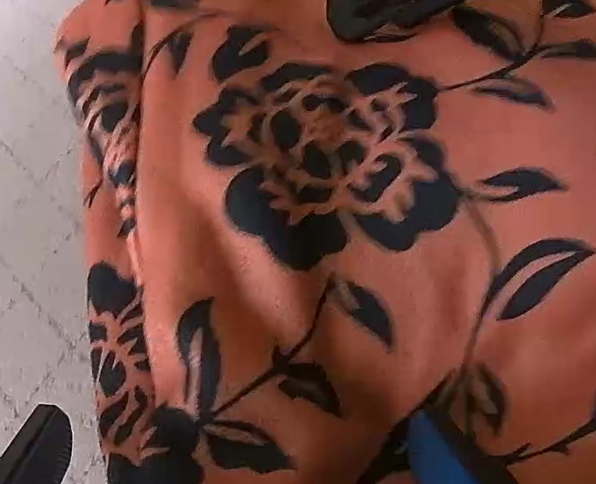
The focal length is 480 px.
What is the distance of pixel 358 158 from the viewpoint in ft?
0.425

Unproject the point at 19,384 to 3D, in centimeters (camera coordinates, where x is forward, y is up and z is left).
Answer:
(15.0, -5.2, 10.2)

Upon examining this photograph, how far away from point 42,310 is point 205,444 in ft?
0.344

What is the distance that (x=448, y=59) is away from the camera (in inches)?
5.47

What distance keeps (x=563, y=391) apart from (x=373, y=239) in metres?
0.063

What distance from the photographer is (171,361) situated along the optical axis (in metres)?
0.103

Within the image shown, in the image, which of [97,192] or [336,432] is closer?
[336,432]

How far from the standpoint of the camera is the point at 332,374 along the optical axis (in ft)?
0.354

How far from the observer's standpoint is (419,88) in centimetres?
13.6

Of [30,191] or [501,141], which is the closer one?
[501,141]

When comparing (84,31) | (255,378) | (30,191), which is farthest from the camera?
(30,191)

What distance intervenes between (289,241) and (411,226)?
32mm

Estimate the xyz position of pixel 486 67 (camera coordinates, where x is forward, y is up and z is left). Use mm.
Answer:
(136, 55, -60)

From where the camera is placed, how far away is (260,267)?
11.2 centimetres

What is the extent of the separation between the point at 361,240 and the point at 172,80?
0.072 metres

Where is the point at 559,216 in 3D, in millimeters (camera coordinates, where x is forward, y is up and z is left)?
(118, 8, -72)

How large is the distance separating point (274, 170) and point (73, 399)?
0.104 m

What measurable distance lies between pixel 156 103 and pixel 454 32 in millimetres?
98

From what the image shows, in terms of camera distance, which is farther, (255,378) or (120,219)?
(120,219)

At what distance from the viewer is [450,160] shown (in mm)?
127

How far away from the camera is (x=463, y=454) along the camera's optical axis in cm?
8.7

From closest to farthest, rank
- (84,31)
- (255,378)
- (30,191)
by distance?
(255,378), (84,31), (30,191)

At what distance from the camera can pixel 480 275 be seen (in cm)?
11.6
